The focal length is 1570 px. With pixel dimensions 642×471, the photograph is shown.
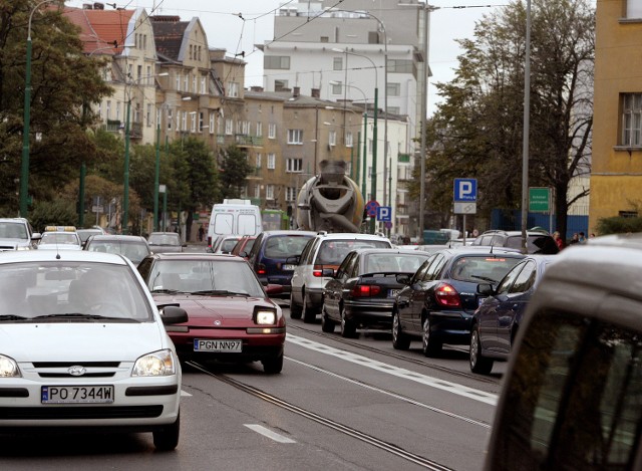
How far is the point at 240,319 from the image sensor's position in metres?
17.4

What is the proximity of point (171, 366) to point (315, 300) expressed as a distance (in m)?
20.3

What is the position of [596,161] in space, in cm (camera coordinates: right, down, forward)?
(848, -229, 4828)

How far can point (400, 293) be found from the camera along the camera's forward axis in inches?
936

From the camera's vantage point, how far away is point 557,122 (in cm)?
6247

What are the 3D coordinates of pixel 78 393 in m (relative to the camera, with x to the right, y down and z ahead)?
(-1.59, 1.03, 10.29)

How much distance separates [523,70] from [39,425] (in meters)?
54.0

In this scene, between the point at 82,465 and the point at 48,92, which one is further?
the point at 48,92

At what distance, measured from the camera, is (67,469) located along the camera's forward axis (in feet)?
33.0

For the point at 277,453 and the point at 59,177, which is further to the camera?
the point at 59,177

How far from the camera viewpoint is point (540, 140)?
62.1 metres

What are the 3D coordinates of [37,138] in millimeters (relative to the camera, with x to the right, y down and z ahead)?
(-12550, -4309, 69438)

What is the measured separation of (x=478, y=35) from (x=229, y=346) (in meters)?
53.0

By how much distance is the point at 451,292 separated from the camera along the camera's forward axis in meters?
21.4

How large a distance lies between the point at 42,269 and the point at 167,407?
5.84 ft

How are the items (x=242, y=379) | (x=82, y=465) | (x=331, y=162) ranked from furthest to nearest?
(x=331, y=162), (x=242, y=379), (x=82, y=465)

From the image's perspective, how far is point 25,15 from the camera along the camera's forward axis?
220 ft

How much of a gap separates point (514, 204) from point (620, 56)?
19692 millimetres

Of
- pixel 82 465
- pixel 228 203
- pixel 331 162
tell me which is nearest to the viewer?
pixel 82 465

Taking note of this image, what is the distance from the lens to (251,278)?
60.7ft

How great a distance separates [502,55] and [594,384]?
6329 cm

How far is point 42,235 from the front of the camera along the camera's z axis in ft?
160

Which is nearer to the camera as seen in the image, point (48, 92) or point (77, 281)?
point (77, 281)
